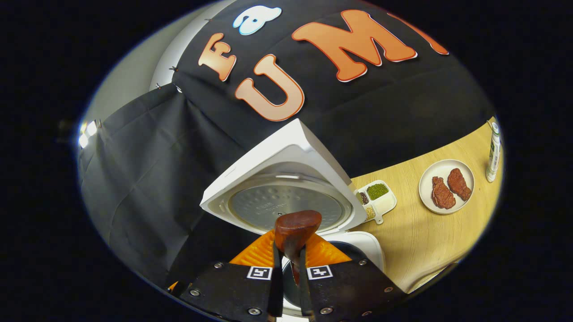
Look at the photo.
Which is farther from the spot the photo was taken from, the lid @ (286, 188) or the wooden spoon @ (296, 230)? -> The lid.
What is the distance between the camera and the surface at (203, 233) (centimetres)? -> I'd estimate 62.3 cm.
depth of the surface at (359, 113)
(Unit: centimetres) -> Around 46.4 cm.
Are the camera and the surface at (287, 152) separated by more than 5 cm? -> yes
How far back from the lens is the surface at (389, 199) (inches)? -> Maybe 14.2 in.
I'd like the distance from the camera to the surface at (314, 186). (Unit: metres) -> 0.149 m or so.
